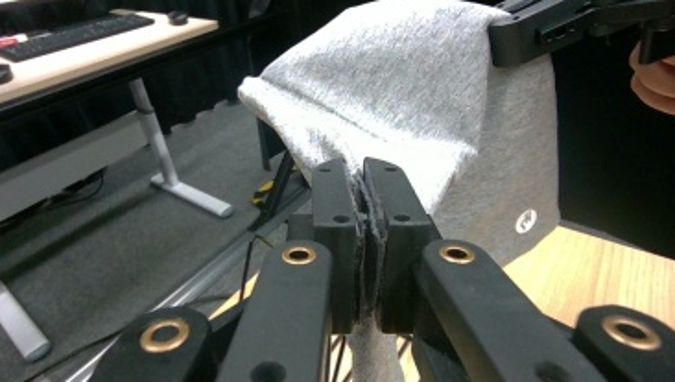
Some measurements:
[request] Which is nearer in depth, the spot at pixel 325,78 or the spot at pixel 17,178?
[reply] the spot at pixel 325,78
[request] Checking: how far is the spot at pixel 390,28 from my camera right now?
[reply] approx. 0.19 m
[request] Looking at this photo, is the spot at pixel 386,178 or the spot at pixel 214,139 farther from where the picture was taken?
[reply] the spot at pixel 214,139
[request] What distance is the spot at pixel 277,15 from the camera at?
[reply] approx. 1.27 m
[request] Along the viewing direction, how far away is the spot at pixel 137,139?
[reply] approx. 1.62 m
